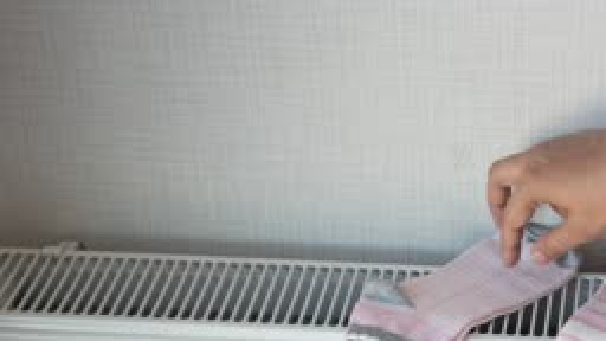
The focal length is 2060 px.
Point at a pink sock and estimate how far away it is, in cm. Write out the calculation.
Location: (450, 301)
Edge pixels: (346, 339), (574, 254)
Span in the image = sqrt((574 - 346)**2 + (339 - 254)**2) = 243 px
Actual span ~ 16.5 cm
Distance = focal length * actual span / span in the image = 2060 * 16.5 / 243 = 139.9 cm
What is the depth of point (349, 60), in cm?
142.3
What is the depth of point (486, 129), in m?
1.44
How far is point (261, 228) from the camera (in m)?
1.50
